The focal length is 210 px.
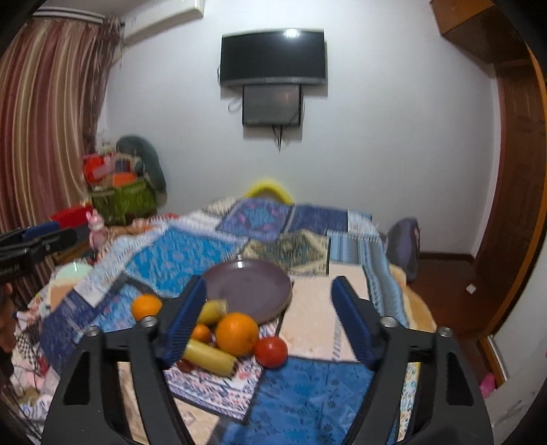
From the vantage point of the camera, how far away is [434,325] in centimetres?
32.9

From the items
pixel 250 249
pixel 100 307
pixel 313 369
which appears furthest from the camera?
pixel 250 249

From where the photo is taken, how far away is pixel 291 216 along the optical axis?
751mm

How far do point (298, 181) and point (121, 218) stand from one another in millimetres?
1349

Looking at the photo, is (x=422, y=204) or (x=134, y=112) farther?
(x=134, y=112)

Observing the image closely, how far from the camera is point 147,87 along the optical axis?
132.7cm

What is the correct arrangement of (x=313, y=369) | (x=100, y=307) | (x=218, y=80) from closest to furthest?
(x=313, y=369), (x=100, y=307), (x=218, y=80)

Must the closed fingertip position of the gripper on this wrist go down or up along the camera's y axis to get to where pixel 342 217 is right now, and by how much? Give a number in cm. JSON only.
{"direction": "up", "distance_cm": 7.1}

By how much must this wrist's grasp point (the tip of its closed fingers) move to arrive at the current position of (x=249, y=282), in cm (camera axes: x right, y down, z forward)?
(-3.9, 7.9, 30.4)

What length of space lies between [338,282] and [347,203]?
1.475 meters

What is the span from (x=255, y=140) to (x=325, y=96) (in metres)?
0.590

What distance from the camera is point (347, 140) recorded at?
1.280 metres

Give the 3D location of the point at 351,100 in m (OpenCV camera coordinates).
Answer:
(0.573, -0.855, 1.162)

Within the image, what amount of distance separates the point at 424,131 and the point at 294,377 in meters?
1.678

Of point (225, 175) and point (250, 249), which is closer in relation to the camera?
point (250, 249)

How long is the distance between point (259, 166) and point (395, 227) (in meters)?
1.095

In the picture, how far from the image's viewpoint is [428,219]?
1359 millimetres

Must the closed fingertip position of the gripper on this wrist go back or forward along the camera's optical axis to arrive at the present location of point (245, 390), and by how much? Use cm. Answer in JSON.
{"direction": "forward", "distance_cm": 8.7}

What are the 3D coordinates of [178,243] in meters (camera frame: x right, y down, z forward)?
(-0.248, 0.047, 0.554)

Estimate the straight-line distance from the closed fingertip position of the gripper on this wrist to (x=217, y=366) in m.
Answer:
0.187

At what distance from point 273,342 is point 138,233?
38.13 inches

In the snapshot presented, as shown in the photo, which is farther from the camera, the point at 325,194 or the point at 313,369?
the point at 325,194

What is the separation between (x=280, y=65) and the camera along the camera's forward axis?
1.092m

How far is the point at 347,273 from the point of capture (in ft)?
1.543

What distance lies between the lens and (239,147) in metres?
1.440

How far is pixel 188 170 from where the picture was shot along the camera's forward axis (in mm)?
1572

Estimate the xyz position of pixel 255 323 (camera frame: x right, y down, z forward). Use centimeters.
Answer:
(-1.7, 14.0, 28.4)
